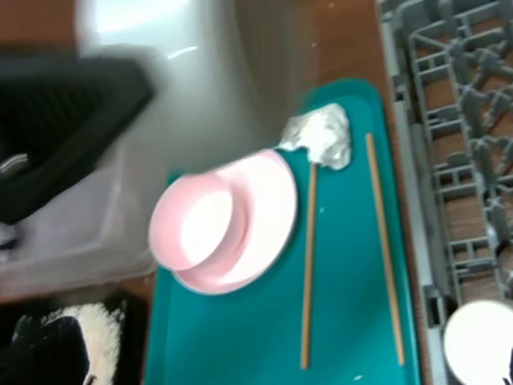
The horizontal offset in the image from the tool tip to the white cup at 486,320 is twelve centimetres to the right.
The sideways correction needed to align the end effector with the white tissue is two centimetres to the right.
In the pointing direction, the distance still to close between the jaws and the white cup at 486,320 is fifteen centimetres.
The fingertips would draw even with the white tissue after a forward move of forty centimetres.
